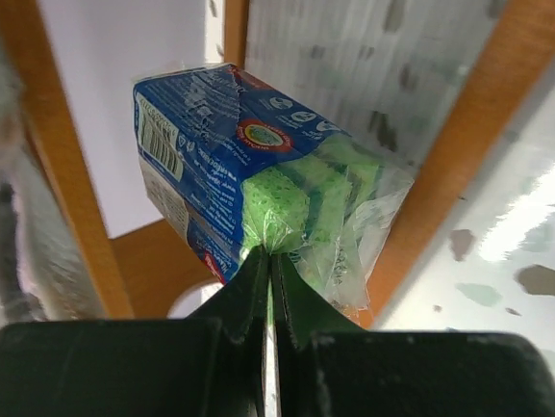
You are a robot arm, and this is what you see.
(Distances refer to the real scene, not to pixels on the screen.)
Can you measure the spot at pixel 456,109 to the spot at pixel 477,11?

The distance is about 4.1 centimetres.

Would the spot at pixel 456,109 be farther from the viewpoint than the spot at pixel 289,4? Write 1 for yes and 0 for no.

0

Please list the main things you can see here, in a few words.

Wrapped blue-and-green package, dark gripper, wooden strips, speckled surface

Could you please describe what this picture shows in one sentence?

A dark gripper is at a blue-labelled package with green contents and clear plastic wrapping, with orange-brown wooden strips and a speckled pale surface around it.

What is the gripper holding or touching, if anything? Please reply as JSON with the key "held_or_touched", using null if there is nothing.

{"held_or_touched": "plastic-wrapped package with a blue label and green contents"}

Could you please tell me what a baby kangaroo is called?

A joey

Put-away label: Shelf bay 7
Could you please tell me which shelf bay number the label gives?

Bay 7

